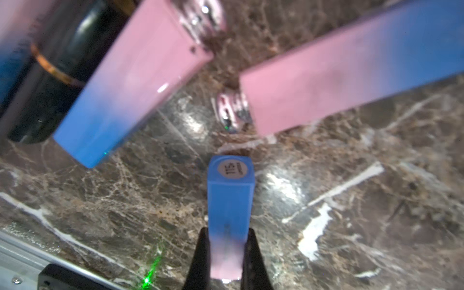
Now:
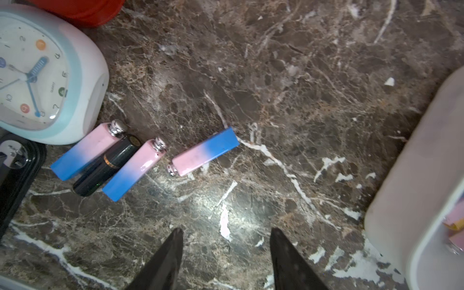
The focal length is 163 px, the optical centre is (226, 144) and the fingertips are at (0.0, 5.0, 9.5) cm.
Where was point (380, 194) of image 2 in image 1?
out of view
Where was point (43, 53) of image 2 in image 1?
out of view
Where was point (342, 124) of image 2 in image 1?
out of view
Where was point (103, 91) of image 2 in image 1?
out of view
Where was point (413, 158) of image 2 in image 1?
out of view
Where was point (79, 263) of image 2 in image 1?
[70, 232]
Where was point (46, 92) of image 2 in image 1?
out of view
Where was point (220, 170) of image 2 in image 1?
[352, 133]
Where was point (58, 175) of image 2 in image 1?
out of view
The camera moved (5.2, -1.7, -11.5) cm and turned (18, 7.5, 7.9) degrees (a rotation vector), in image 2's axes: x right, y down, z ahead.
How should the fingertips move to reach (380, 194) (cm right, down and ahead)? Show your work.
Match in image 1: out of view, so can't triangulate
Depth ≈ 19.0 cm
Right of the camera ≈ 18.0 cm
Down from the camera ≈ 5.5 cm
Offset = (right, down, depth) - fingertips = (18.0, 5.5, 19.0) - (0.0, 5.0, 9.5) = (18.0, 0.5, 9.5) cm
If I closed now, would that point be between the fingertips? no
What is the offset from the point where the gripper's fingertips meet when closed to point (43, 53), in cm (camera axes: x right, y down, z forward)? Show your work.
Match in image 1: out of view, so can't triangulate
Depth ≈ 13.1 cm
Right of the camera ≈ -14.8 cm
Down from the camera ≈ -6.9 cm
Offset = (right, down, depth) - fingertips = (-14.8, -6.9, 13.1) - (0.0, 5.0, 9.5) = (-14.8, -11.9, 3.6) cm
If I closed now, would that point be between the fingertips? no
